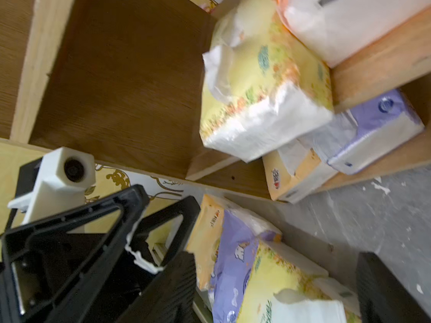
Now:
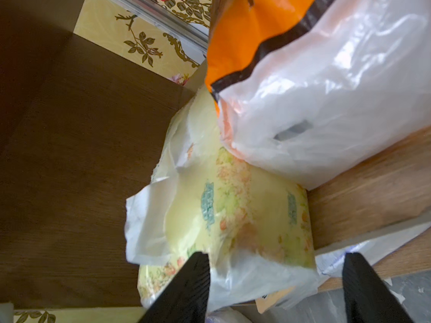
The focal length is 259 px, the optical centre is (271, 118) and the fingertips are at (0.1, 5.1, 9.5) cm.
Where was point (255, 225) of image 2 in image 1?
[297, 70]
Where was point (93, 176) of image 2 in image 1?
[142, 76]
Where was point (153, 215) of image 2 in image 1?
[224, 65]
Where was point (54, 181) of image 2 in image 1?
[114, 74]
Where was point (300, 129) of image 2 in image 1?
out of view
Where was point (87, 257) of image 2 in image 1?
[141, 136]
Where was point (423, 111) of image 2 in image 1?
out of view
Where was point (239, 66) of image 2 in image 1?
out of view
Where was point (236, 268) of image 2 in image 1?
[283, 98]
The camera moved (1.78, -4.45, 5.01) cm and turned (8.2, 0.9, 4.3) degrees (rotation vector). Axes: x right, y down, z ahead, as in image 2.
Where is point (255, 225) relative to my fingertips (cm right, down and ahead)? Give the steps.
Match in image 1: (297, 70)
Lens distortion: small, but non-square pixels can throw off triangulation
Estimated depth ≈ 10.3 cm
Right of the camera ≈ -0.6 cm
Down from the camera ≈ 4.0 cm
From the fingertips = (right, down, depth) − fingertips = (-0.6, 4.0, 10.3) − (0.1, 5.1, 9.5) = (-0.7, -1.1, 0.8) cm
Between the fingers? maybe
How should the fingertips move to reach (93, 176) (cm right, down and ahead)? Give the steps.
Match in image 1: (142, 76)
Lens distortion: small, but non-square pixels can throw off triangulation
Estimated depth ≈ 25.8 cm
Right of the camera ≈ -17.8 cm
Down from the camera ≈ 5.4 cm
From the fingertips = (right, down, depth) − fingertips = (-17.8, 5.4, 25.8) − (0.1, 5.1, 9.5) = (-17.9, 0.3, 16.3) cm
Between the fingers? no
